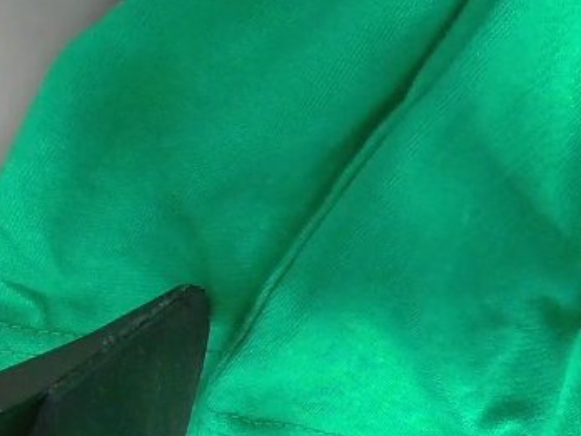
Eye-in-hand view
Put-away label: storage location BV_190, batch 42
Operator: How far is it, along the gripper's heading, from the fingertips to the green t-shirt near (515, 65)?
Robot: 0.019 m along the approach axis.
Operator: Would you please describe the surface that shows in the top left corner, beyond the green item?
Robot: It is a plain, greyish surface.
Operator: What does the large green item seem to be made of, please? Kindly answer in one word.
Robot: Fabric
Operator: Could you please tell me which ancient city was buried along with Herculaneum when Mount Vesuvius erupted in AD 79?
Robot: The ancient city of Pompeii was buried in that eruption.
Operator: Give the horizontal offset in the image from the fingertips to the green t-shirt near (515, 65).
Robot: It's 0.022 m right.
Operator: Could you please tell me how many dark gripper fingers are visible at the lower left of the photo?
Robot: There is one dark gripper finger visible at the lower left.
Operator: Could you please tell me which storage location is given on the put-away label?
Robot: Storage location BV_190
